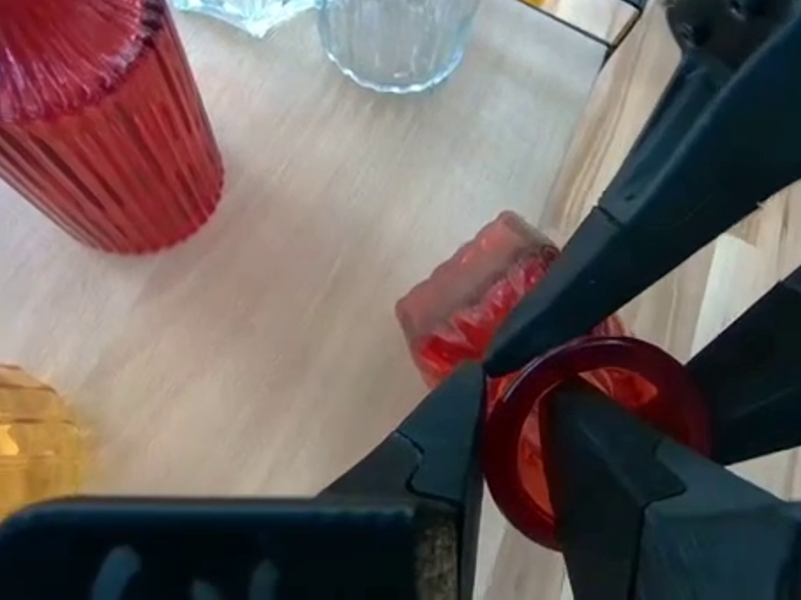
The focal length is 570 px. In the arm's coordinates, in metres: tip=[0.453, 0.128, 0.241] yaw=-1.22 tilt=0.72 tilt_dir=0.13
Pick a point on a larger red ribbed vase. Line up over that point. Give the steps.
Larger red ribbed vase: at (59, 108)
Where the gripper would land: (520, 387)
Error right in the image ≈ -0.098 m
Error up in the image ≈ 0.059 m
Image right, in the arm's axes = (cos(yaw), sin(yaw)) = (cos(-1.22), sin(-1.22)) = (0.344, -0.939)
Image up, in the arm's axes = (-sin(yaw), cos(yaw)) = (0.939, 0.344)
Move = error right * image right + error up * image up = -0.098 * (0.344, -0.939) + 0.059 * (0.939, 0.344) = (0.022, 0.112) m
New position = tip + move = (0.453, 0.128) + (0.022, 0.112) = (0.475, 0.240) m
Length of the move = sqrt(0.022^2 + 0.112^2) = 0.114 m
Lined up already (within 0.02 m)? 0.114 >= 0.02, so no
